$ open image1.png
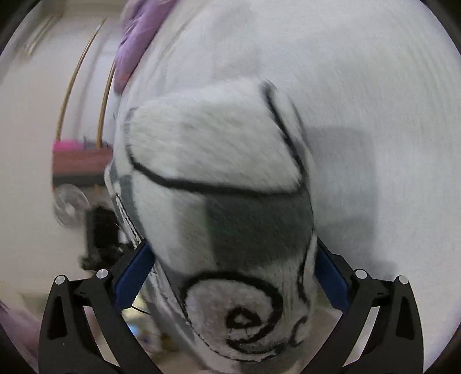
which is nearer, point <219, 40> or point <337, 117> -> point <337, 117>
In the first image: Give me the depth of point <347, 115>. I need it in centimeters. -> 7.4
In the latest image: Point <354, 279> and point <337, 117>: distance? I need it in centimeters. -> 8.1
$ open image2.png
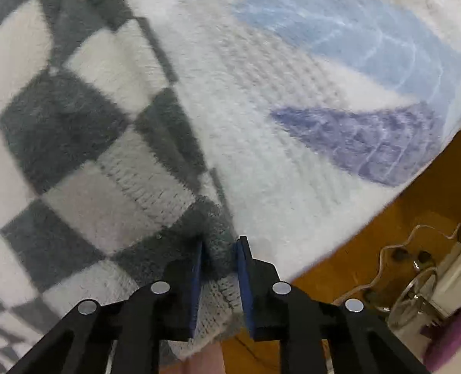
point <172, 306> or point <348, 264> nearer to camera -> point <172, 306>
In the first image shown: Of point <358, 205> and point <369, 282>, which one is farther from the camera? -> point <358, 205>
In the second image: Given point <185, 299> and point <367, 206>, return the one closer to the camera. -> point <185, 299>
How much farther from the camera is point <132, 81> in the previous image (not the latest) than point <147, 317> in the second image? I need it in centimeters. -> 51.4
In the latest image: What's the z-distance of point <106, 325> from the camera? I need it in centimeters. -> 6.6
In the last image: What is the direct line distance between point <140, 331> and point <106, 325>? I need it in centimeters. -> 1.9
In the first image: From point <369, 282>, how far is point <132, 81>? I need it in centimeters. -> 87.1
